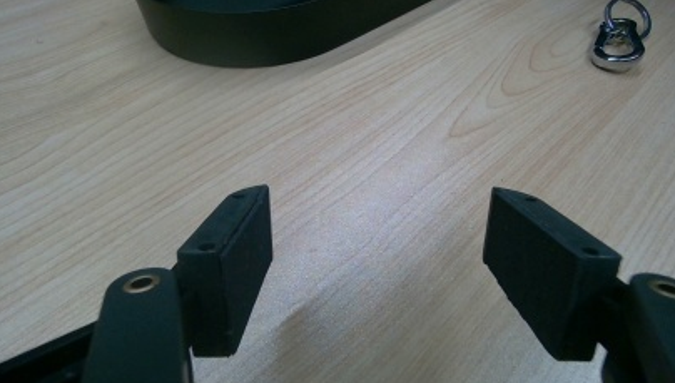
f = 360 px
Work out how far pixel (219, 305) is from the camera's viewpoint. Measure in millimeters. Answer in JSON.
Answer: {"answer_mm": 69}
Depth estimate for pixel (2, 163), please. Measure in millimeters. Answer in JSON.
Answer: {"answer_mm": 164}
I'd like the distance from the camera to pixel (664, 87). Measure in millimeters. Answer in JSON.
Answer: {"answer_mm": 184}
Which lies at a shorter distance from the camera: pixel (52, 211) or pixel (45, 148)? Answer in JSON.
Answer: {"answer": "pixel (52, 211)"}
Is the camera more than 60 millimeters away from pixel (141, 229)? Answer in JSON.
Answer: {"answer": true}
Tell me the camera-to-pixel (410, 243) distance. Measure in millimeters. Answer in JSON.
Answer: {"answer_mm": 133}
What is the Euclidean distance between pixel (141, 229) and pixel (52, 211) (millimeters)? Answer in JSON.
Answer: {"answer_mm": 40}
